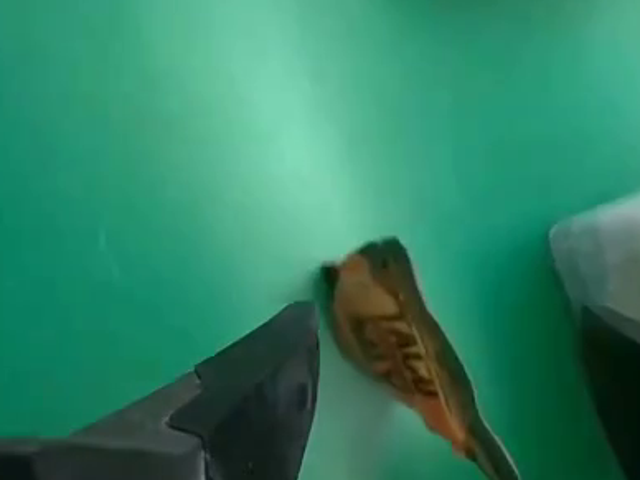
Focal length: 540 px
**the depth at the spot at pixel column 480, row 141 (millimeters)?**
271mm

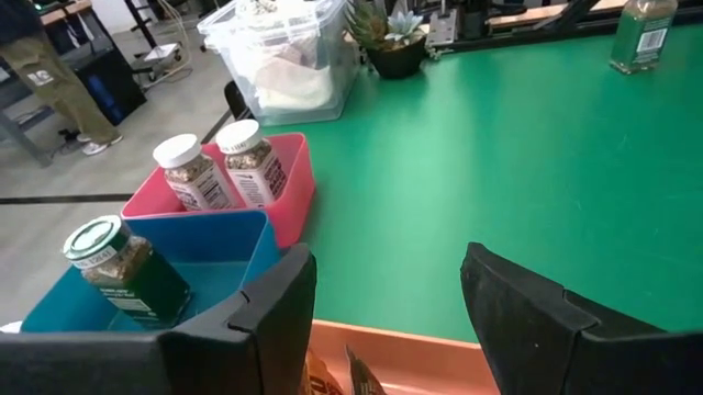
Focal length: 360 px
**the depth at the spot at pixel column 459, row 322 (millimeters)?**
290mm

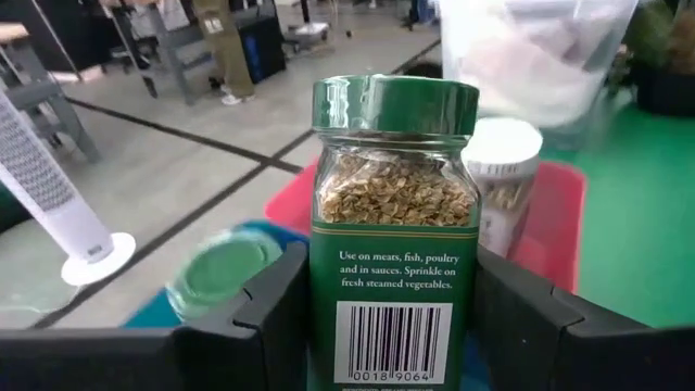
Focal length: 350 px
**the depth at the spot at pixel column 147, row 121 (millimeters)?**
3334mm

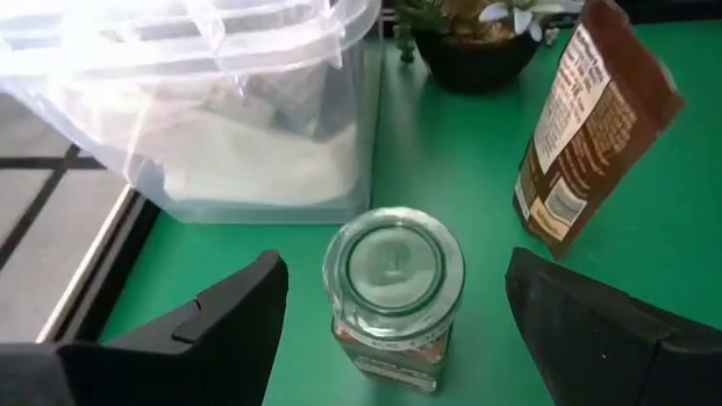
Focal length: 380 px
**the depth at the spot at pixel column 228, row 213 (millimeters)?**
250mm

